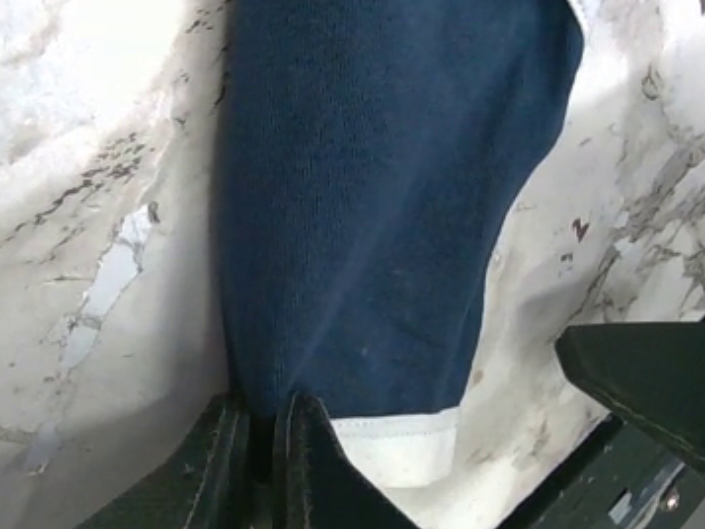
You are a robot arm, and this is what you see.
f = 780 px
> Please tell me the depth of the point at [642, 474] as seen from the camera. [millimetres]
350 mm.
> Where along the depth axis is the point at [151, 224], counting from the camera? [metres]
0.126 m.
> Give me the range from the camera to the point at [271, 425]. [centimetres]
13.9 cm.
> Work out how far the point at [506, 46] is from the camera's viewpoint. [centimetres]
16.4 cm.
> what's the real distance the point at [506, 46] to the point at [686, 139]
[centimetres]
12.7 cm.
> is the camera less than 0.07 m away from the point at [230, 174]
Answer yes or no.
No.
